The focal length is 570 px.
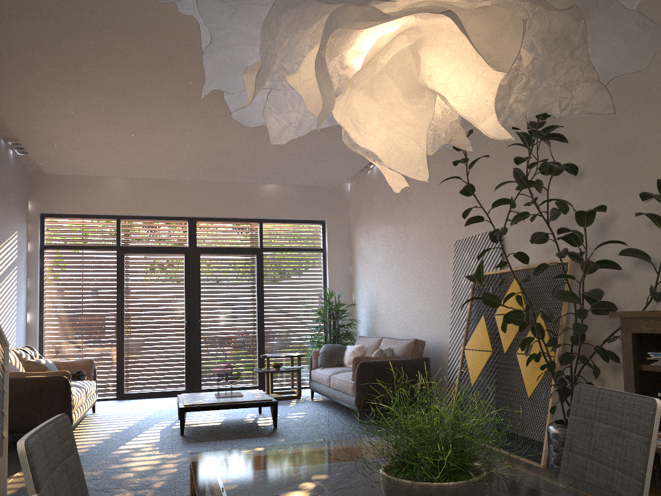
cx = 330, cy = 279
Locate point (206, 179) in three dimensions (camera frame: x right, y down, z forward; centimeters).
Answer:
(-195, -158, 899)

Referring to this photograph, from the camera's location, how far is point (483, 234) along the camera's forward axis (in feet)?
19.2

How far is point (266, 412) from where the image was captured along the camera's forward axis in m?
7.35

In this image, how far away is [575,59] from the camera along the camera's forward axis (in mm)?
1239

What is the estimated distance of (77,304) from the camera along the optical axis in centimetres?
892

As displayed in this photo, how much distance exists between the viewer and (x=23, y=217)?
835 cm

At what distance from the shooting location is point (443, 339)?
676 centimetres

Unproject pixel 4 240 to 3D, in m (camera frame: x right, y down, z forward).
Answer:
(-4.19, -0.50, 7.34)

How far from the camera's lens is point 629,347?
11.5 feet

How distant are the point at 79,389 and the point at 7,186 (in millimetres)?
2996

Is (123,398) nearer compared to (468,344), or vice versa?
(468,344)

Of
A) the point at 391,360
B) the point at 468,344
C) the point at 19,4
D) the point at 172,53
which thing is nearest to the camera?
the point at 19,4

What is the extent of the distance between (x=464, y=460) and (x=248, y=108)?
1.07 m

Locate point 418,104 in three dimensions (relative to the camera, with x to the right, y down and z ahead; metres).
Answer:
(0.18, -0.35, 1.14)

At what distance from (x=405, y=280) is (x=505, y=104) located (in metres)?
6.36

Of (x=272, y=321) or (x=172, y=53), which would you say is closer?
(x=172, y=53)

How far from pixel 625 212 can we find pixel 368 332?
555 centimetres

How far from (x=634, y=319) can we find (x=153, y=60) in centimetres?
423

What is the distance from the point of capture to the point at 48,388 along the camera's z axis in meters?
5.52

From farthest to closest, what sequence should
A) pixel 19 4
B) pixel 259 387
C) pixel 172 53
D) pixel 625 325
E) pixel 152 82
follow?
pixel 259 387, pixel 152 82, pixel 172 53, pixel 19 4, pixel 625 325

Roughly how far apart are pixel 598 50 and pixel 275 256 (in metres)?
8.66

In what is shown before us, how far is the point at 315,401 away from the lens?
8.23 metres

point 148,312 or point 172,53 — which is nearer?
point 172,53
